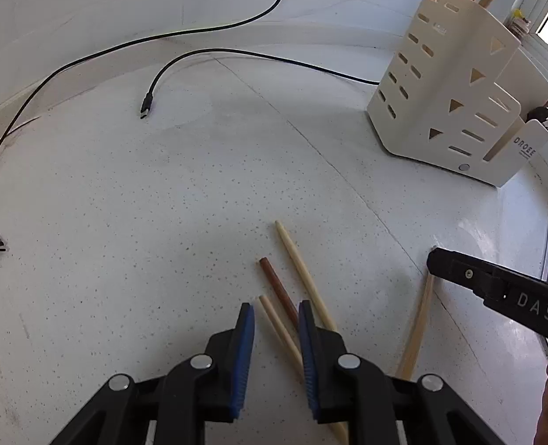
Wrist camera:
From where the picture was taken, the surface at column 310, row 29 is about 34.2 cm away.
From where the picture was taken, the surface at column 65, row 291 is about 12.2 cm away.
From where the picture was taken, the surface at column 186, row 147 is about 19.5 cm away.
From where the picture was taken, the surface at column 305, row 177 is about 19.9 cm away.
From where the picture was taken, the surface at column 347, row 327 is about 14.4 cm away.
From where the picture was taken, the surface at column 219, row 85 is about 24.8 cm away.
